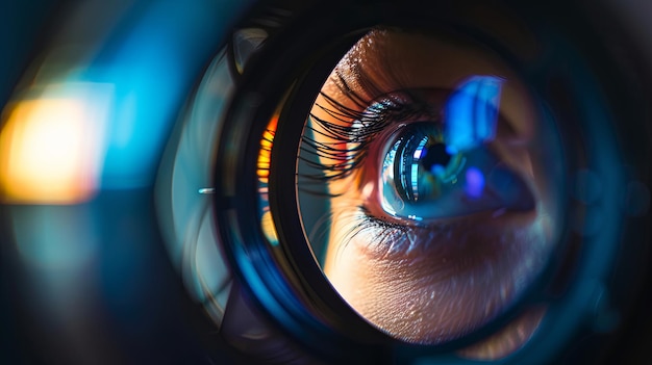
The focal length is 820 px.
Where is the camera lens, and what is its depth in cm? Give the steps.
Position in the image: (431, 185)
Endpoints: (406, 32), (453, 338)
Apparent size = sqrt((453 - 406)**2 + (338 - 32)**2) = 310 px
Actual size ~ 5.5 cm
Depth = focal length * actual size / apparent size = 820 * 5.5 / 310 = 14.5 cm
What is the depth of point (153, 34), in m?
0.124
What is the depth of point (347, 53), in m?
0.140
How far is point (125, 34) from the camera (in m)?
0.123
